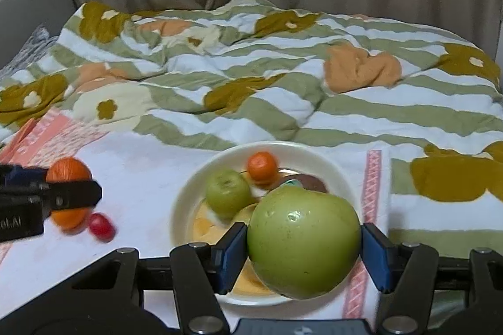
To bring the towel @ (140, 173) to the middle of the view, should the image content be dragged left or right?
right
To find the towel @ (140, 173) in a copy of this photo rotated 180 degrees, should you look on the left or right?
right
